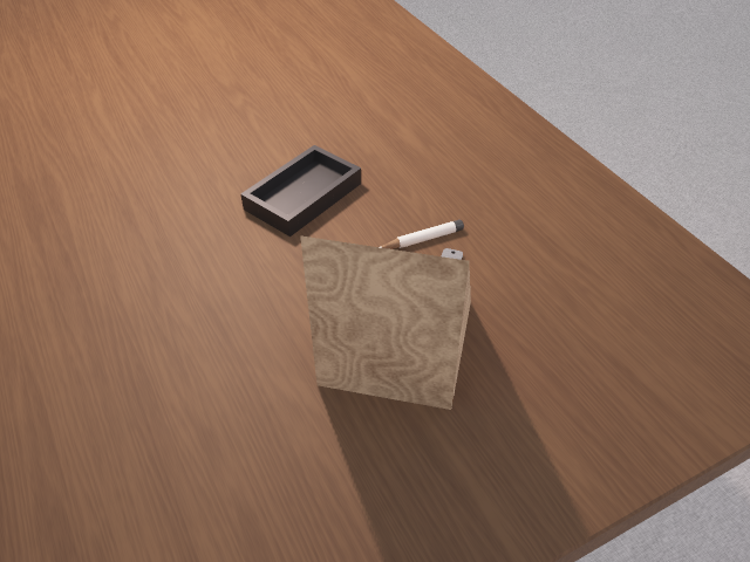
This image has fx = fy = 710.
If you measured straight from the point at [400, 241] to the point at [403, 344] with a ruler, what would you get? Approx. 7.2 inches
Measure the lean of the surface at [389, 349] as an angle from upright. Approx. 0°
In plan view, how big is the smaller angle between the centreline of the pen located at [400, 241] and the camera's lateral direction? Approx. 23°
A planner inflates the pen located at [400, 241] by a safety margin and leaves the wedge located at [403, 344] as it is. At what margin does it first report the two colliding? Approx. 1.7 inches
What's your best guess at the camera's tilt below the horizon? Approx. 46°
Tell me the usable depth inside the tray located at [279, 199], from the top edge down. Approx. 0.5 inches
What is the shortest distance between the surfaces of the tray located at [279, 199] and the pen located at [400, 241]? Approx. 3.1 inches
